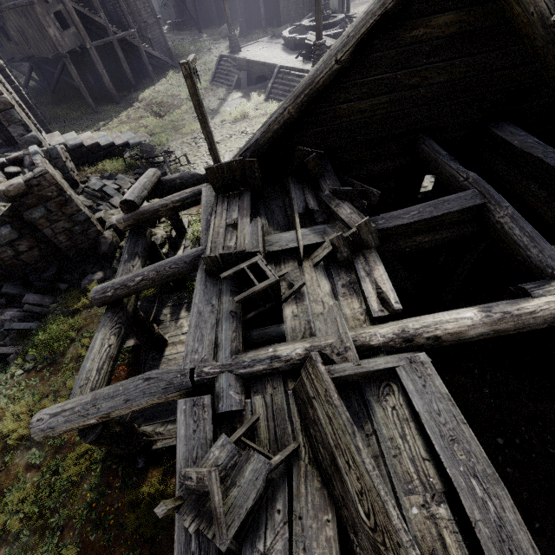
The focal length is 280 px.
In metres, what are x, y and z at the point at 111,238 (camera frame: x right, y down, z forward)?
(-5.79, -1.38, 9.68)

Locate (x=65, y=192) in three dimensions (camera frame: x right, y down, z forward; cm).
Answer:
(-635, -253, 830)

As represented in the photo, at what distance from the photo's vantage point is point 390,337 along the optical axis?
328cm

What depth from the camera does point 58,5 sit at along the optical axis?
19594 millimetres

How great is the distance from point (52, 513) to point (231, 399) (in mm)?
5405

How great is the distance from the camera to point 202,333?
371cm

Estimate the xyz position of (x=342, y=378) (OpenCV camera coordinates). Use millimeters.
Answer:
(678, 1046, 2873)

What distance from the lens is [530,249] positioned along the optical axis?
3820 mm

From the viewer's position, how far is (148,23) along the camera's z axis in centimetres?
2695

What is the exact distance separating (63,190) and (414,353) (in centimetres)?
1002

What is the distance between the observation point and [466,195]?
15.2 feet

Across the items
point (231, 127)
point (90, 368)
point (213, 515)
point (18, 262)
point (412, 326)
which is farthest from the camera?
point (231, 127)

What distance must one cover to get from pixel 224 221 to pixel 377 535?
4565 millimetres

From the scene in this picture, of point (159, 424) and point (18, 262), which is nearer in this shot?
point (159, 424)

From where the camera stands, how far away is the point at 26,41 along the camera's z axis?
2098 centimetres

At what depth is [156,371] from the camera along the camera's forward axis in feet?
11.6

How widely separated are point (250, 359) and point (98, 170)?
55.2 feet

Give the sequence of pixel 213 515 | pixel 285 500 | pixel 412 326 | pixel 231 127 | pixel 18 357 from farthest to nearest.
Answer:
pixel 231 127 > pixel 18 357 > pixel 412 326 > pixel 285 500 > pixel 213 515

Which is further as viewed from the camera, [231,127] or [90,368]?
[231,127]

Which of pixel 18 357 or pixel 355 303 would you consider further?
pixel 18 357

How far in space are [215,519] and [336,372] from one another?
5.13 ft

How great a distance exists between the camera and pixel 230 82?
22016 millimetres

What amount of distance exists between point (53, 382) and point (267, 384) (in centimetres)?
671
